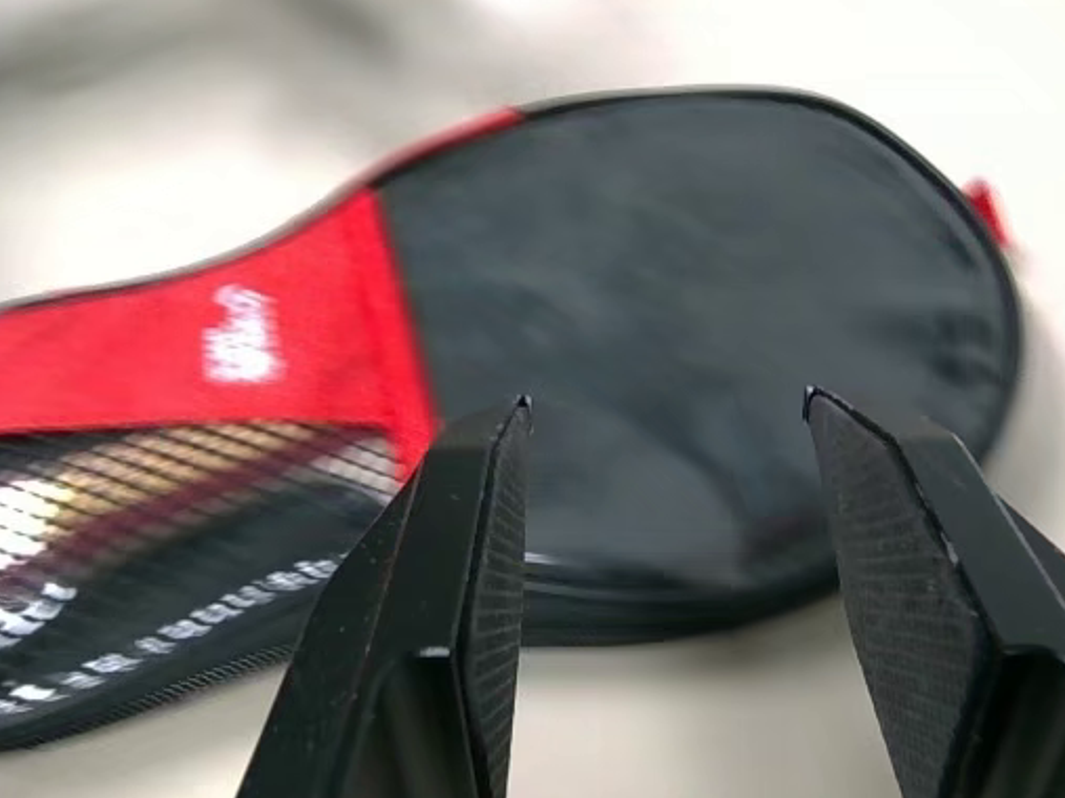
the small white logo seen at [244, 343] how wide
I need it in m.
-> 0.018 m
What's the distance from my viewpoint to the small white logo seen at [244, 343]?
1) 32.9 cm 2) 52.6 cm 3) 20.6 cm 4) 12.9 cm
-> 3
